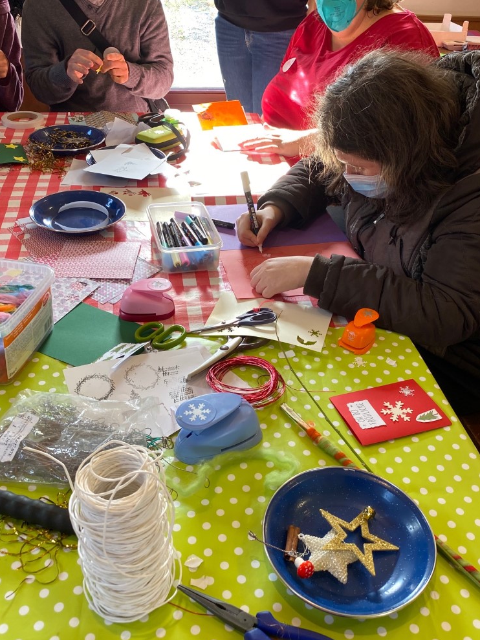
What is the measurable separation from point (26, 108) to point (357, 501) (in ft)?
11.6

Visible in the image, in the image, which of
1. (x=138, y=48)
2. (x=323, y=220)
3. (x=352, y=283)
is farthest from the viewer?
(x=138, y=48)

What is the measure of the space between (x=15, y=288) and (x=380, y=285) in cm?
68

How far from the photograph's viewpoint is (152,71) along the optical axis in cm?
225

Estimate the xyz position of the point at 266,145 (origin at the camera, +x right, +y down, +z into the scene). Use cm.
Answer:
(9, -57, 198)

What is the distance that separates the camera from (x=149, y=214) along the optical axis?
1.41 meters

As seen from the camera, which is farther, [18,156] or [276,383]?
[18,156]

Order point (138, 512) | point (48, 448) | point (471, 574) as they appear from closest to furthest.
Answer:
point (138, 512), point (471, 574), point (48, 448)

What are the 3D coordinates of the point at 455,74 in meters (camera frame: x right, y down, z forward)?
(0.46, -0.52, 1.27)

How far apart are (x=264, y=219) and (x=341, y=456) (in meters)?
0.72

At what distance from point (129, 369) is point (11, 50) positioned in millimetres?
1899

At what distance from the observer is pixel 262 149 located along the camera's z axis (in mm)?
1959

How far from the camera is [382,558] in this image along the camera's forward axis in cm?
77

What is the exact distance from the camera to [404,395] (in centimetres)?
103

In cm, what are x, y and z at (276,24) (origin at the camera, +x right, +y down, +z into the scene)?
(16, -132, 270)

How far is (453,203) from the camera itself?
120cm

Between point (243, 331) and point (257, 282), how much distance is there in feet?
0.51

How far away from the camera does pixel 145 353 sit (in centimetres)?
110

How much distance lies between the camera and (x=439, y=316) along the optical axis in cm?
115

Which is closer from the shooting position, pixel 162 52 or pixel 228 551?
pixel 228 551

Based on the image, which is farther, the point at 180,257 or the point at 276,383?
the point at 180,257

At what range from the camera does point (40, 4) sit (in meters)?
2.17

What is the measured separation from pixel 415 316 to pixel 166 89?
1.58 metres
